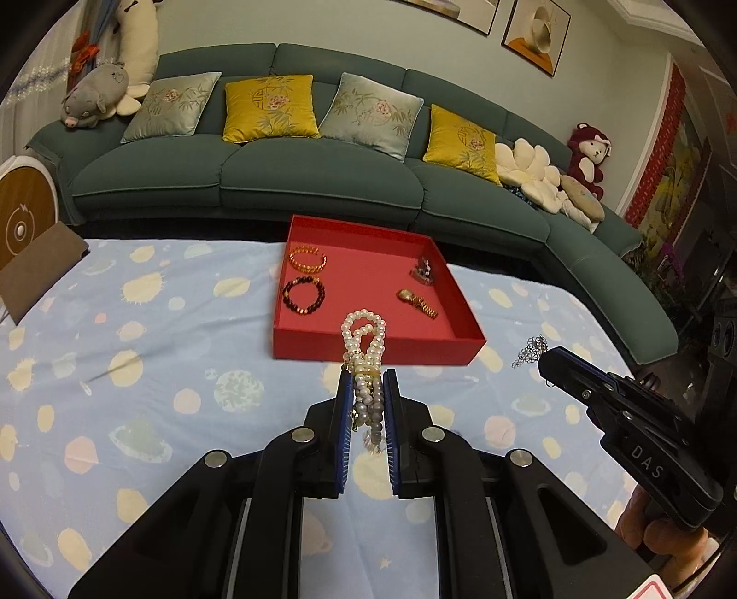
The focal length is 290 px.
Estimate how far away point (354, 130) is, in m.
1.08
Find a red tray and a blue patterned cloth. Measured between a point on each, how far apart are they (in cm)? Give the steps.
Red tray: pixel (369, 265), depth: about 45.7 cm
Blue patterned cloth: pixel (142, 365), depth: about 22.7 cm
Difference in the image plane: about 27.4 cm
Depth difference = 45.7 - 22.7 = 23.0 cm
Distance = sqrt(difference in the image plane^2 + depth difference^2) = sqrt(27.4^2 + 23.0^2) = 35.8 cm
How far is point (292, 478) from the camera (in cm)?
6.2
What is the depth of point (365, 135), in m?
1.10
